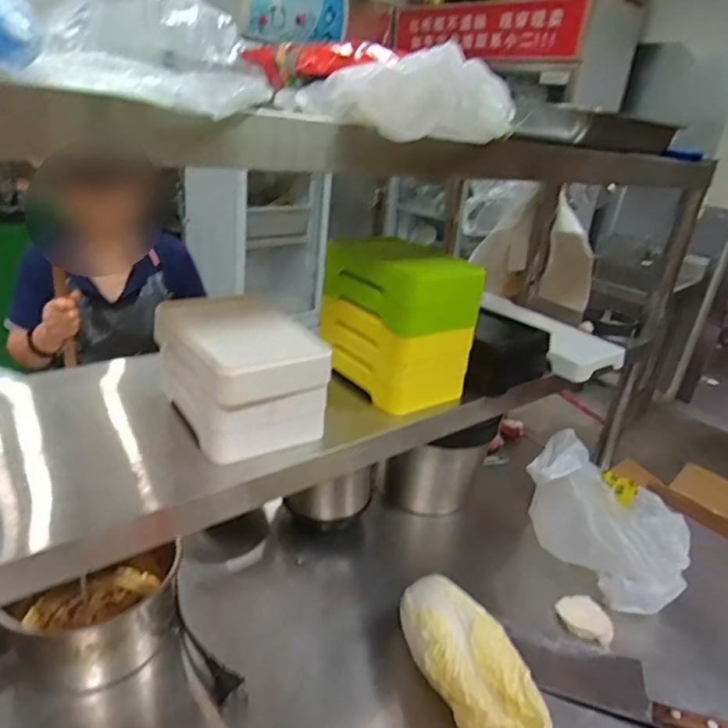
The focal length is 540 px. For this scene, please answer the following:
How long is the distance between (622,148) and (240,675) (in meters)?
0.838

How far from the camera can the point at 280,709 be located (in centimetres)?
59.1

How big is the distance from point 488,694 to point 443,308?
1.329ft

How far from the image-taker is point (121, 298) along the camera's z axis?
1337mm

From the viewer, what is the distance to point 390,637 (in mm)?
698

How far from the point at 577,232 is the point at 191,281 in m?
0.968

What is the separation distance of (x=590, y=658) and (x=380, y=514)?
0.376 metres

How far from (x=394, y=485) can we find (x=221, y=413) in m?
0.518

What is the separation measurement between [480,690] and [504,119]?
0.562 m

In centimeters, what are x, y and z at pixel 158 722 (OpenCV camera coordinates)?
(-22.5, 39.3, 59.6)

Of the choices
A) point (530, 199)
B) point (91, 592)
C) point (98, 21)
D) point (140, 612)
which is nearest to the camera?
point (98, 21)

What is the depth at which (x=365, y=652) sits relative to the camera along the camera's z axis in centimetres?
67.3

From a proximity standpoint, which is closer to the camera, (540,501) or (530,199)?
(540,501)

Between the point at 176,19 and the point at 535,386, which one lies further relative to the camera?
the point at 535,386

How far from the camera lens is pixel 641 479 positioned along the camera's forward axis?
190.8cm

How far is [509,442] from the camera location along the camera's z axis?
116.8 centimetres

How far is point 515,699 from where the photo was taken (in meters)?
0.557

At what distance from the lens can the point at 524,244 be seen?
112.1cm

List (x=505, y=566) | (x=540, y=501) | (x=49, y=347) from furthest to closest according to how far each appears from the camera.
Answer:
(x=49, y=347) → (x=505, y=566) → (x=540, y=501)

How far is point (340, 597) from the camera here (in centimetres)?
73.1

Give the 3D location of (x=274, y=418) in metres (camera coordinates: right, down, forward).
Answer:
(-0.083, 0.050, 0.502)

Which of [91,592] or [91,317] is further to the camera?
[91,317]

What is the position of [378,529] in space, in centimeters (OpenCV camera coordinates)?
(2.5, 28.6, 93.6)
